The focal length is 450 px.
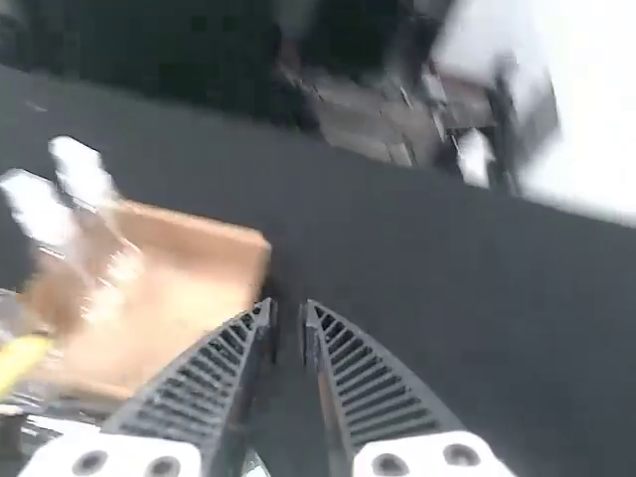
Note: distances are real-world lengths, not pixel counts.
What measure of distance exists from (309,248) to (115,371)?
198 mm

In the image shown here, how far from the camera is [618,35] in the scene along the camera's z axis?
2.940 ft

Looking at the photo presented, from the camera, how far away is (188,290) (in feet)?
1.327

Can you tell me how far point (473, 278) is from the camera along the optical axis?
17.39 inches

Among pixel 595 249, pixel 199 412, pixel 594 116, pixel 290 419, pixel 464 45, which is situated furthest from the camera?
pixel 464 45

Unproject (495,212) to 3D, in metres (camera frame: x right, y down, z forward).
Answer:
(0.199, -0.023, 0.489)

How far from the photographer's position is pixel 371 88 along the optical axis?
175.4 centimetres

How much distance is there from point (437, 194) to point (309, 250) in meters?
0.162

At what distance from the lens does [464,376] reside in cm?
38.8

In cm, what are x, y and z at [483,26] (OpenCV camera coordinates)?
(62.6, -75.4, 165.1)

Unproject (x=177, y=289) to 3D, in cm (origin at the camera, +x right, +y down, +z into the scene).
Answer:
(-12.0, 5.0, 40.5)

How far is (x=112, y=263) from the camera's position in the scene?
15.13 inches

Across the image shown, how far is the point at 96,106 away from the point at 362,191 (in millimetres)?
318

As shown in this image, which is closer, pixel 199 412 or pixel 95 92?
pixel 199 412

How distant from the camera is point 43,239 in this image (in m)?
0.295

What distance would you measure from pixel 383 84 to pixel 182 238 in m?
1.540

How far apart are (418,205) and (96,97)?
38.8cm

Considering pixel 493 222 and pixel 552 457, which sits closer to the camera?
pixel 552 457

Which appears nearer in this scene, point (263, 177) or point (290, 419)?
point (290, 419)

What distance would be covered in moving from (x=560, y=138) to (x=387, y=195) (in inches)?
29.60

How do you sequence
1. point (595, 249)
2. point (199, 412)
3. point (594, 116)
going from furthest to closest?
point (594, 116), point (595, 249), point (199, 412)

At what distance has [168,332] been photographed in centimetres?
38.2

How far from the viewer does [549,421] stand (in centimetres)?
37.4
